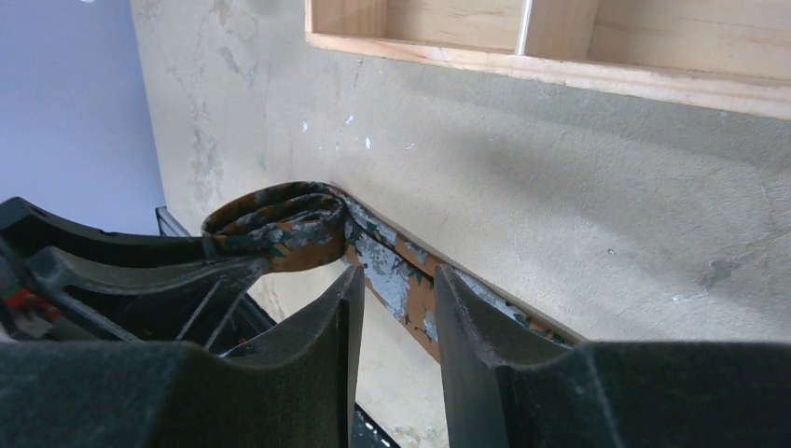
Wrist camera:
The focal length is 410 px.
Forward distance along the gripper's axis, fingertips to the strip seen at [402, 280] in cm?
4.9 cm
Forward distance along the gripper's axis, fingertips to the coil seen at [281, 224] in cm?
7.8 cm
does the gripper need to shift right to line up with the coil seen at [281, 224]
No
